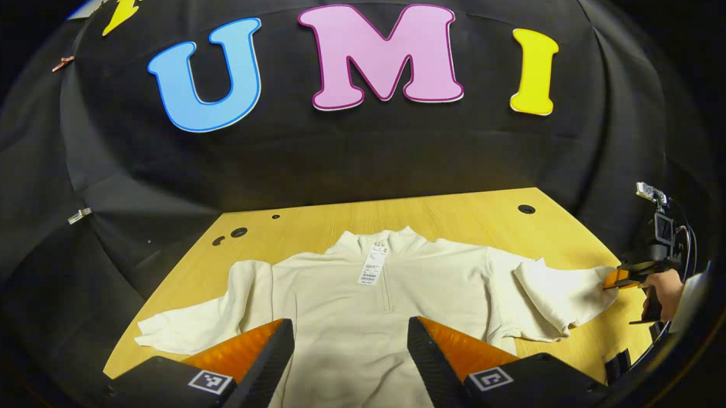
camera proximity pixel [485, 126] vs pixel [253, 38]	Pixel [253, 38].
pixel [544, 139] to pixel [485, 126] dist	23.1 cm.
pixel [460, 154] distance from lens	62.8 cm.
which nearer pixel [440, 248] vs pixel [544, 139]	Pixel [440, 248].
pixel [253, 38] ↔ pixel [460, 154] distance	61.8 cm.
